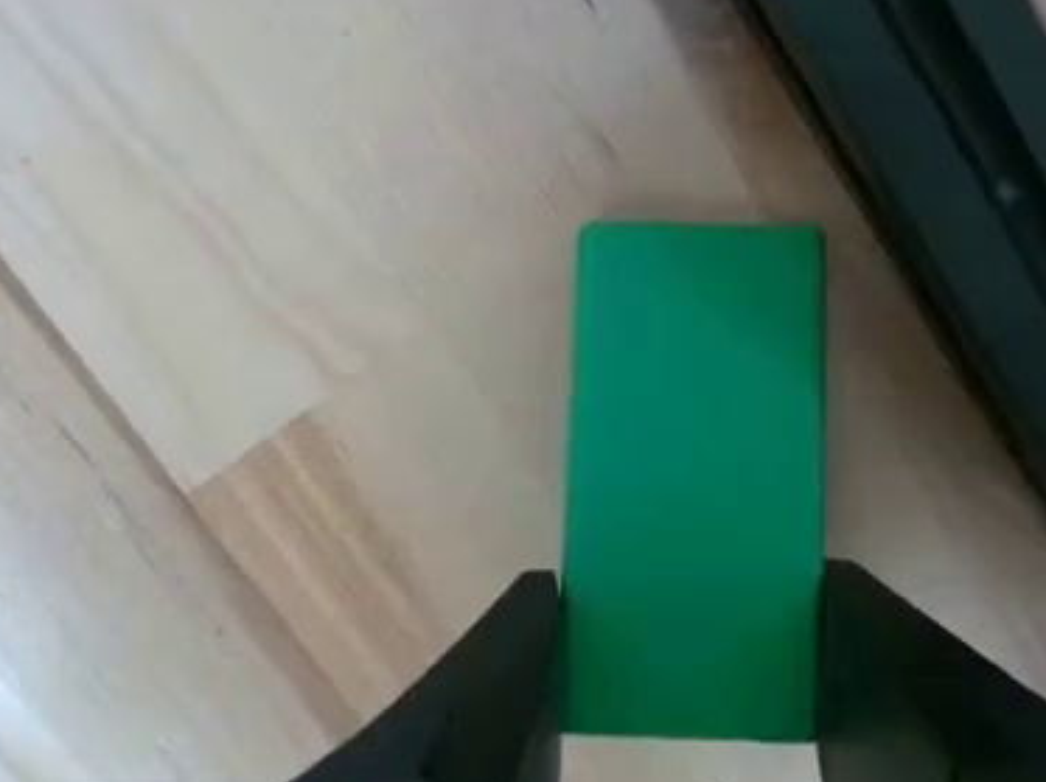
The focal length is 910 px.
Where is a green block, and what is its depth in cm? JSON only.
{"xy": [699, 396], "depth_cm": 9.8}
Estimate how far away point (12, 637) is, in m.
0.124
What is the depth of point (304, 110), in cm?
10.1
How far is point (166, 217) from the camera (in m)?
0.106
